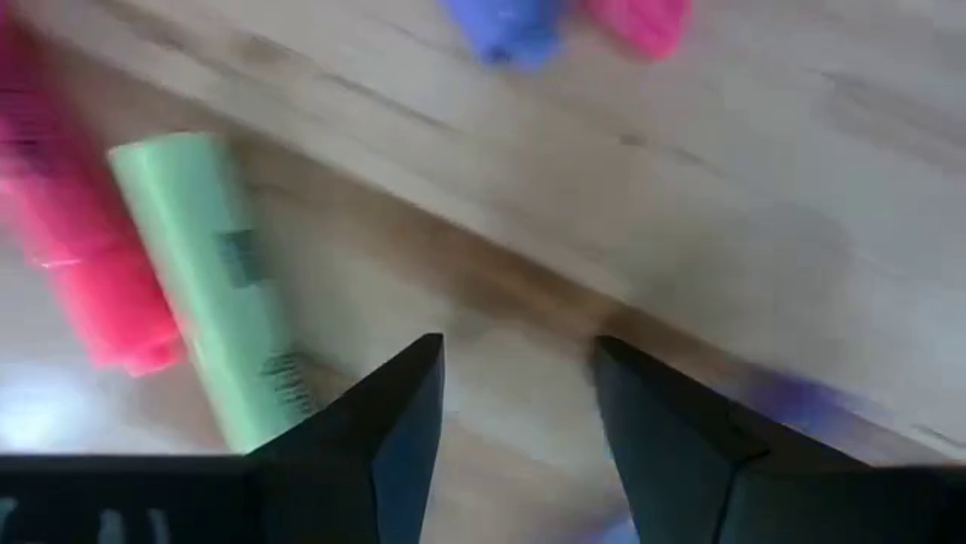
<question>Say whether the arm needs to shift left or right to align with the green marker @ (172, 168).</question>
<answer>Left.</answer>
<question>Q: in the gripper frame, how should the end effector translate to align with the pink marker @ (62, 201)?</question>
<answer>Left: 10.5 centimetres; up: 3.4 centimetres.</answer>
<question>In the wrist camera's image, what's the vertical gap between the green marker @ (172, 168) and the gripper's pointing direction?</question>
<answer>Up: 4.2 centimetres.</answer>
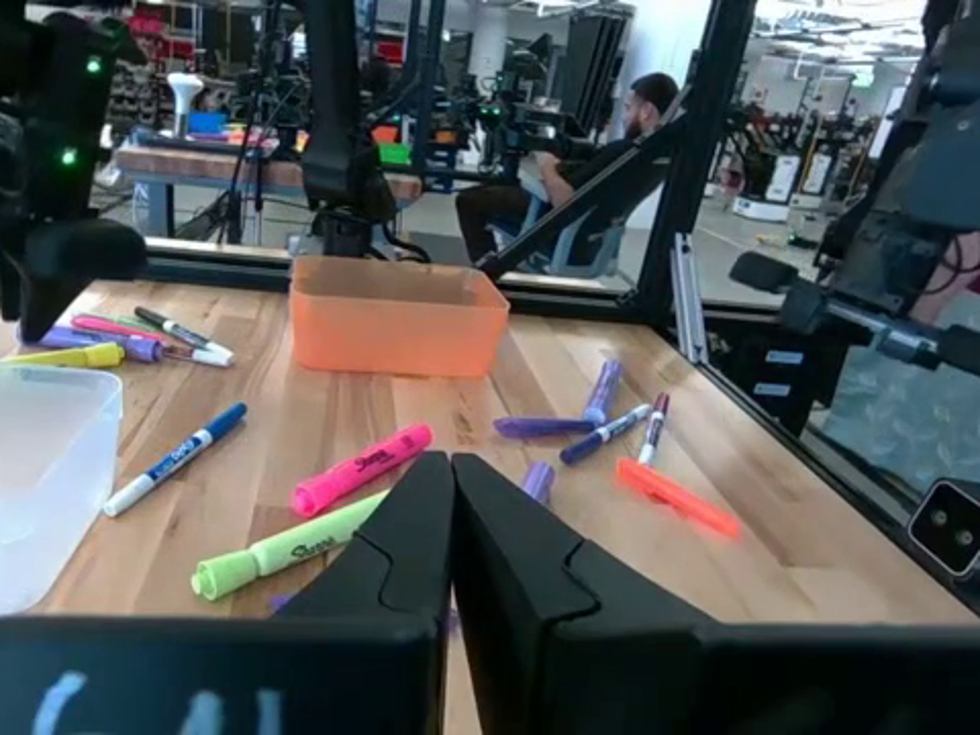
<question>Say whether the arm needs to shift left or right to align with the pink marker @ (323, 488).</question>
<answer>Left.</answer>
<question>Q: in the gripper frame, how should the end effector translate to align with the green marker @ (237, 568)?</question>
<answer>Left: 8.8 centimetres; down: 14.0 centimetres.</answer>
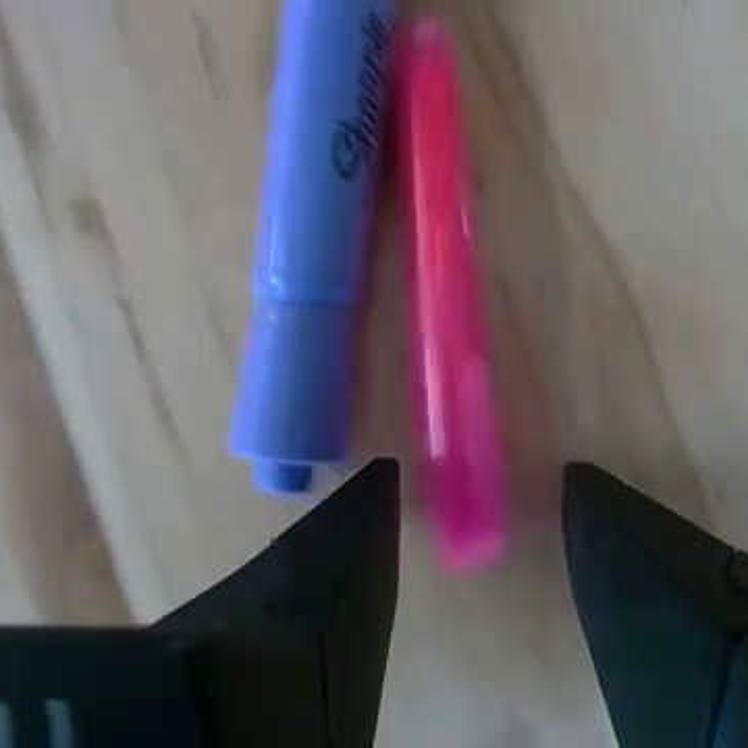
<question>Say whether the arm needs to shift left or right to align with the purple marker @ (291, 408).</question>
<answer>Left.</answer>
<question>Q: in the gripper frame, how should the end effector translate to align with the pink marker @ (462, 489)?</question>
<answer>Left: 0.6 centimetres; up: 0.4 centimetres.</answer>
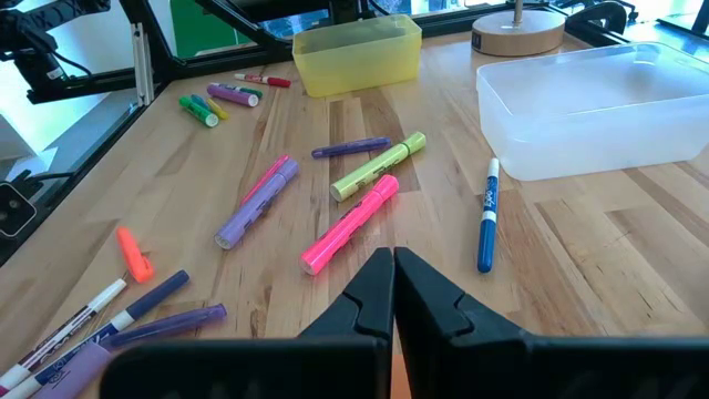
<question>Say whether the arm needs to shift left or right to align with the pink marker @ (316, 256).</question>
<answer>Left.</answer>
